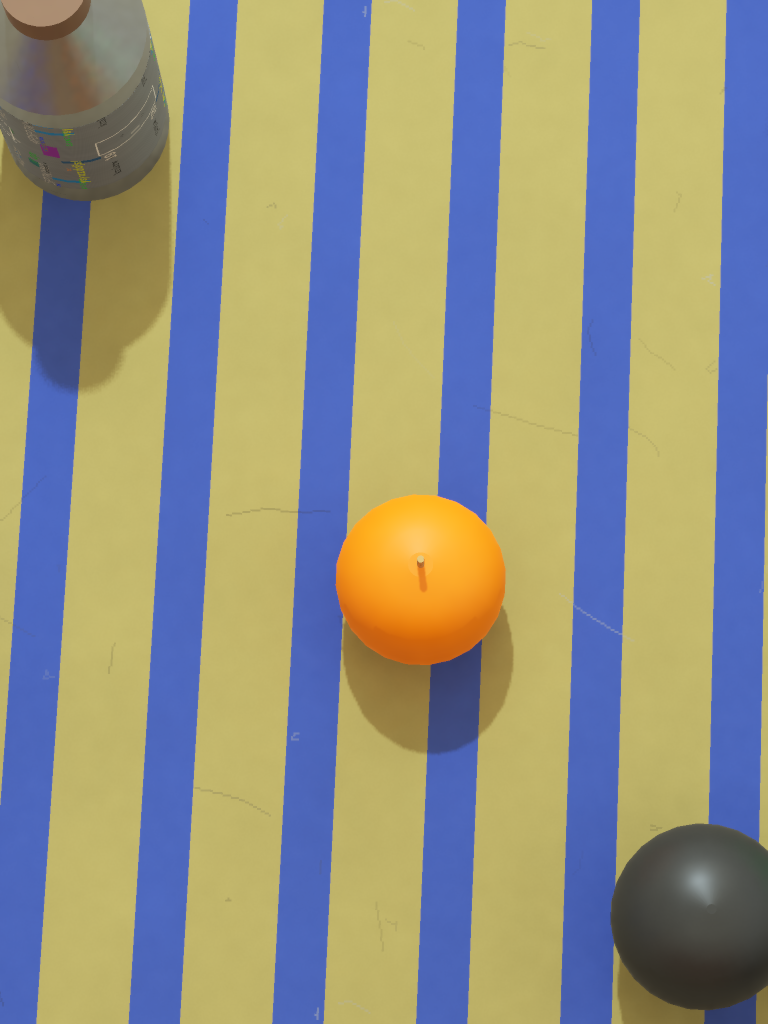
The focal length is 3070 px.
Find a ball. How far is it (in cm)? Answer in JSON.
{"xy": [695, 916], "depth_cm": 104.1}
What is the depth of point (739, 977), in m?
1.048
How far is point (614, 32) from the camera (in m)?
1.175
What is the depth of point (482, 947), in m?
1.104
